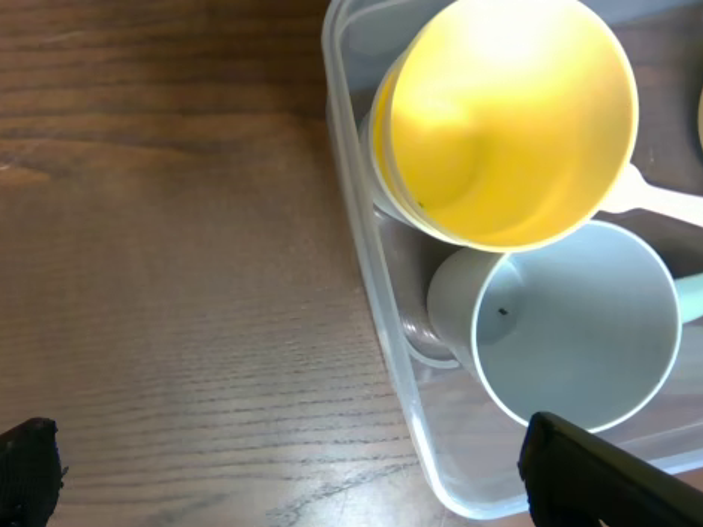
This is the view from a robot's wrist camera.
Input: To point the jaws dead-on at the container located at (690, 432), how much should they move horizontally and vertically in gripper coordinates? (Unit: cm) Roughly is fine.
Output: The gripper should go 23 cm right and 13 cm down.
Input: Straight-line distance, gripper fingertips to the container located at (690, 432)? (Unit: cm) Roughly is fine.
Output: 29 cm, roughly.
